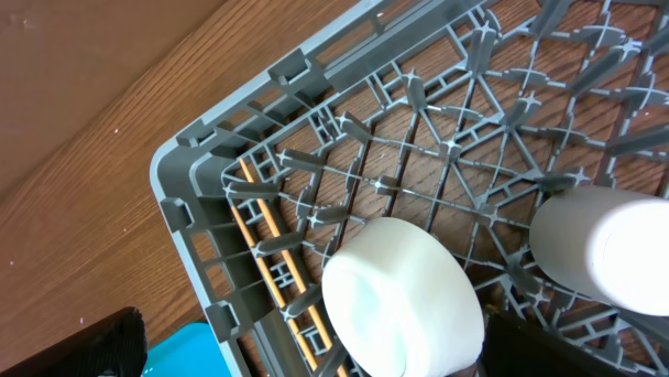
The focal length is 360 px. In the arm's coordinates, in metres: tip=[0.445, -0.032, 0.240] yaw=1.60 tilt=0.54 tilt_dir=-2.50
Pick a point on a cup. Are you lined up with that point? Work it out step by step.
Cup: pixel (602, 248)
Spot straight below the gripper: (384, 255)
Gap right in the image ≈ 0.110 m
Gap up in the image ≈ 0.010 m
Image right, in the arm's axes = (cos(yaw), sin(yaw)) = (cos(1.60), sin(1.60)) = (-0.029, 1.000)
Image up, in the arm's axes = (-sin(yaw), cos(yaw)) = (-1.000, -0.029)
Move = gap right × image right + gap up × image up = 0.110 × (-0.029, 1.000) + 0.010 × (-1.000, -0.029) = (-0.013, 0.110) m
New position = tip + move = (0.445, -0.032) + (-0.013, 0.110) = (0.432, 0.078) m
Length of the move = √((-0.013)² + 0.110²) = 0.111 m
Lined up (within 0.02 m)? 0.111 ≥ 0.02, so no
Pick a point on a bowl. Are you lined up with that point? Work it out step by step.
Bowl: pixel (398, 303)
Spot straight below the gripper: (384, 255)
Gap right in the image ≈ 0.010 m
Gap up in the image ≈ -0.025 m
Image right, in the arm's axes = (cos(yaw), sin(yaw)) = (cos(1.60), sin(1.60)) = (-0.029, 1.000)
Image up, in the arm's axes = (-sin(yaw), cos(yaw)) = (-1.000, -0.029)
Move = gap right × image right + gap up × image up = 0.010 × (-0.029, 1.000) + (-0.025) × (-1.000, -0.029) = (0.025, 0.011) m
New position = tip + move = (0.445, -0.032) + (0.025, 0.011) = (0.470, -0.021) m
Length of the move = √(0.025² + 0.011²) = 0.027 m
Lined up (within 0.02 m)? 0.027 ≥ 0.02, so no
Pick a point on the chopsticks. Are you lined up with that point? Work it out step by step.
Chopsticks: pixel (299, 282)
Spot straight below the gripper: (384, 255)
Gap right in the image ≈ -0.089 m
Gap up in the image ≈ -0.043 m
Image right, in the arm's axes = (cos(yaw), sin(yaw)) = (cos(1.60), sin(1.60)) = (-0.029, 1.000)
Image up, in the arm's axes = (-sin(yaw), cos(yaw)) = (-1.000, -0.029)
Move = gap right × image right + gap up × image up = -0.089 × (-0.029, 1.000) + (-0.043) × (-1.000, -0.029) = (0.046, -0.088) m
New position = tip + move = (0.445, -0.032) + (0.046, -0.088) = (0.491, -0.120) m
Length of the move = √(0.046² + (-0.088)²) = 0.099 m
Lined up (within 0.02 m)? 0.099 ≥ 0.02, so no
